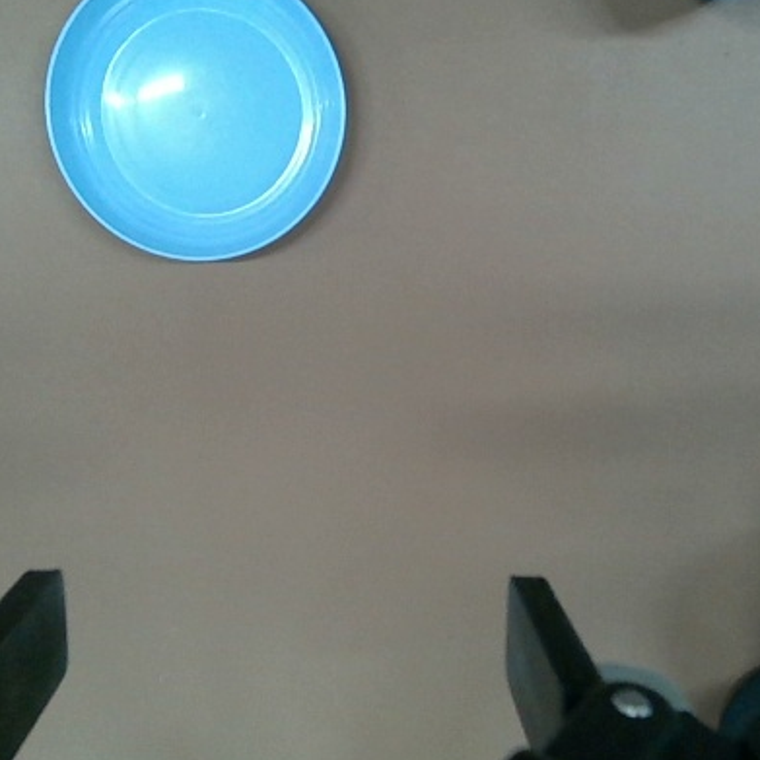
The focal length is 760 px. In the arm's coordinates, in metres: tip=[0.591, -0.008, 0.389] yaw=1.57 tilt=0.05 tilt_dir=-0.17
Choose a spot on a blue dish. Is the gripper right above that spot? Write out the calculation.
Blue dish: at (197, 102)
Where the gripper would land: (327, 312)
Error right in the picture ≈ -0.086 m
Error up in the picture ≈ 0.148 m
Picture right, in the arm's axes = (cos(yaw), sin(yaw)) = (cos(1.57), sin(1.57)) = (0.001, 1.000)
Picture up, in the arm's axes = (-sin(yaw), cos(yaw)) = (-1.000, 0.001)
Move = error right × picture right + error up × picture up = -0.086 × (0.001, 1.000) + 0.148 × (-1.000, 0.001) = (-0.148, -0.086) m
Goal = tip + move = (0.591, -0.008) + (-0.148, -0.086) = (0.443, -0.094) m
Distance to move = √((-0.148)² + (-0.086)²) = 0.171 m
Lined up (within 0.02 m)? 0.171 ≥ 0.02, so no
